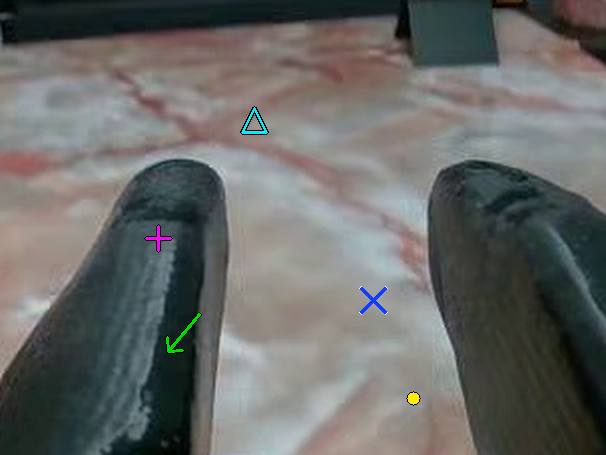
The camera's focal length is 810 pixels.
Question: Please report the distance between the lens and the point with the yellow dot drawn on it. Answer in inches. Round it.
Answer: Approximately 11 in

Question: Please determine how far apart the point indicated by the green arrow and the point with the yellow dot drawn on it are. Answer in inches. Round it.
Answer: Approximately 9 in

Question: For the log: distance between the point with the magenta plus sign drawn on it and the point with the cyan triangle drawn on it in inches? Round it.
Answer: Approximately 20 in

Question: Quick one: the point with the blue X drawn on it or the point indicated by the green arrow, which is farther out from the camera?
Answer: The point with the blue X drawn on it

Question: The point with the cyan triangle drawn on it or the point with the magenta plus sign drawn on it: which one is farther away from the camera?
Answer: The point with the cyan triangle drawn on it

